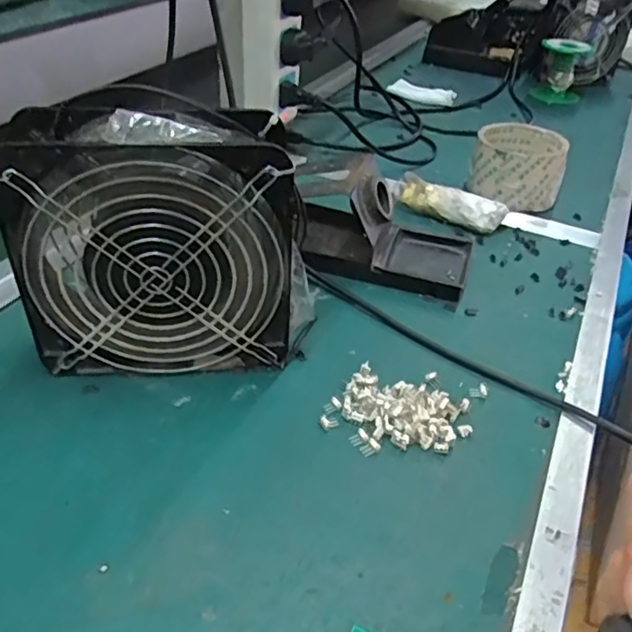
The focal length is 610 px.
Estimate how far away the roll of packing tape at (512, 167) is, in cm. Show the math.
Opposite edges: (471, 156), (563, 179)
Real size ≈ 9.1 cm
Apparent size = √((563 - 471)² + (179 - 156)²) = 95 px
Distance from the camera = focal length · real size / apparent size = 610 · 9.1 / 95 = 58.4 cm
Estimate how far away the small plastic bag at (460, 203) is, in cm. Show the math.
Opposite edges: (401, 187), (502, 221)
Real size ≈ 9.4 cm
Apparent size = √((502 - 401)² + (221 - 187)²) = 107 px
Distance from the camera = focal length · real size / apparent size = 610 · 9.4 / 107 = 53.6 cm
